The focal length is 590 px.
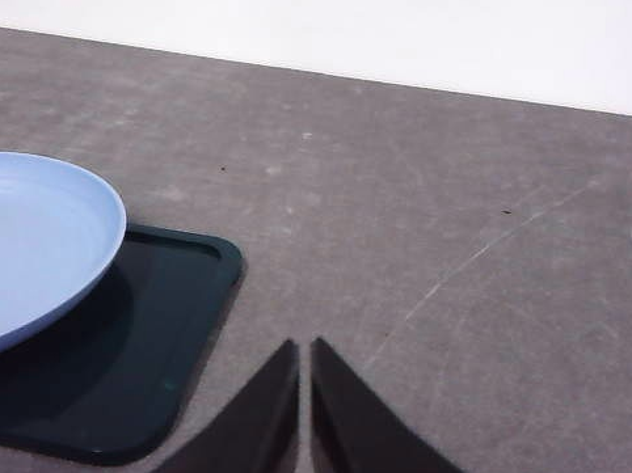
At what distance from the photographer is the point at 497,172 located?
1.736 ft

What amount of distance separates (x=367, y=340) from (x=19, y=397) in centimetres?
17.1

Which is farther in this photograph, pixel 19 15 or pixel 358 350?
pixel 19 15

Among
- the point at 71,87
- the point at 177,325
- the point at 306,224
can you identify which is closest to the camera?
the point at 177,325

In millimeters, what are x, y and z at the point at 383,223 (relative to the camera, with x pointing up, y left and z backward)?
(10, -49, -432)

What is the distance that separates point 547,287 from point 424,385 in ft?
0.438

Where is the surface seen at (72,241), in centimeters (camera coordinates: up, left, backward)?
(-0.3, 14.2, -34.4)

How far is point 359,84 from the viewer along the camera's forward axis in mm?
704

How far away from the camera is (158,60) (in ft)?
2.278

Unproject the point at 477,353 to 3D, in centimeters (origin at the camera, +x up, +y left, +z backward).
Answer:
(-6.3, -8.7, -32.5)

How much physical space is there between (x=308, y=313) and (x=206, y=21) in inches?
19.62

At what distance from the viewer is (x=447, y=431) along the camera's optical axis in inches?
10.92

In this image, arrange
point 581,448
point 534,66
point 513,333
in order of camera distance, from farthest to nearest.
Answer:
point 534,66 → point 513,333 → point 581,448

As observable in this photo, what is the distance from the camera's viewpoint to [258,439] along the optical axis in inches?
3.25

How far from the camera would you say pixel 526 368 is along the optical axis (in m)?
0.319

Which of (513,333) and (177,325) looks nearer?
(177,325)

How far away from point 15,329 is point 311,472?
0.138m

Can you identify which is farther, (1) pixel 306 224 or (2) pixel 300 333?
(1) pixel 306 224

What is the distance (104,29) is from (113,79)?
0.148m

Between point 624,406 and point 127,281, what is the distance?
26.9 cm

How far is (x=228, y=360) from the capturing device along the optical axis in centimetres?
29.9

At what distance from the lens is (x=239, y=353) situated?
0.304m

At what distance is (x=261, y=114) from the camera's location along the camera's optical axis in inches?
23.07
